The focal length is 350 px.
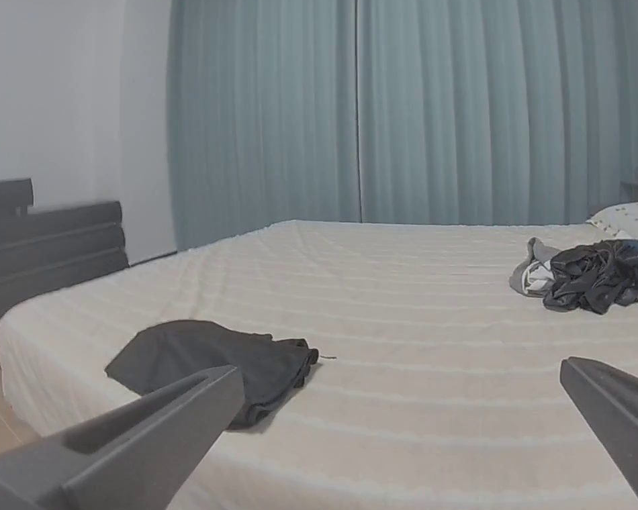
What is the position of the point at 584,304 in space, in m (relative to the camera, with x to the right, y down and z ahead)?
(0.530, 0.122, 0.583)

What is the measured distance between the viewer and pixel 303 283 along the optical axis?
947 mm

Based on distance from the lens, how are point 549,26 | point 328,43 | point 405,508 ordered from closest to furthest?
1. point 405,508
2. point 549,26
3. point 328,43

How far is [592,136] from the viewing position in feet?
4.599

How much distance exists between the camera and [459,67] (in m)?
1.613

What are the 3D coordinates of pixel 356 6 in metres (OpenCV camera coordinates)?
(0.176, -1.487, 1.764)

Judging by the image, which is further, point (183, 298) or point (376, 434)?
point (183, 298)

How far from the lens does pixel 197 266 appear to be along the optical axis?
1.173 metres

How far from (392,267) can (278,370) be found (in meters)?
0.590

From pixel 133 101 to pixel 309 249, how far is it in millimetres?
2051

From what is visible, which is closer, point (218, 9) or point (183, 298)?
point (183, 298)

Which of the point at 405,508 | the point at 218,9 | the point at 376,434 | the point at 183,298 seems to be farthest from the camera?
the point at 218,9

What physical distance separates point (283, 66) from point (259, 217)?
1038 mm

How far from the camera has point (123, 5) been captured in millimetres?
2085

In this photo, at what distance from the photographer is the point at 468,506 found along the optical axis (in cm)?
28.1

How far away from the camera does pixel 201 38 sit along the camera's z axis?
2349 millimetres

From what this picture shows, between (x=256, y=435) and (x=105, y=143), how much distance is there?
2700 mm

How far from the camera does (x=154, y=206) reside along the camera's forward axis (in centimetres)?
268.5

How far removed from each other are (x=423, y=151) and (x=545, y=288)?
1355 millimetres

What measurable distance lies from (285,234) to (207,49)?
5.685 feet

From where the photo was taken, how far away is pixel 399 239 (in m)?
1.401

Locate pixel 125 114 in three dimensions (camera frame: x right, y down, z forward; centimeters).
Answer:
(-147.1, -96.7, 233.3)

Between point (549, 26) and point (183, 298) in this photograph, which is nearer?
point (183, 298)
